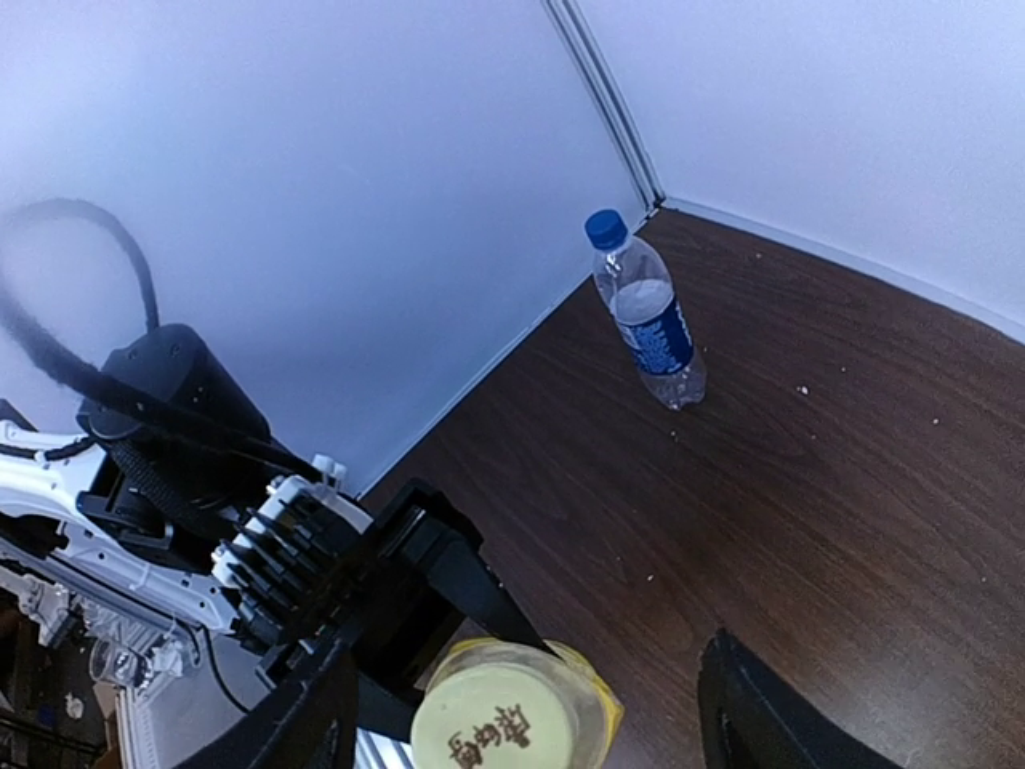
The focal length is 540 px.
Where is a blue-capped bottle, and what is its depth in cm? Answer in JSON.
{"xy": [631, 276], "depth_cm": 42.5}
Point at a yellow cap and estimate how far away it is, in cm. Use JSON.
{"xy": [492, 716], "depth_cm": 11.2}
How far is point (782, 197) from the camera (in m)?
0.60
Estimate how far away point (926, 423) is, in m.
0.40
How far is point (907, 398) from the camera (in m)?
0.43
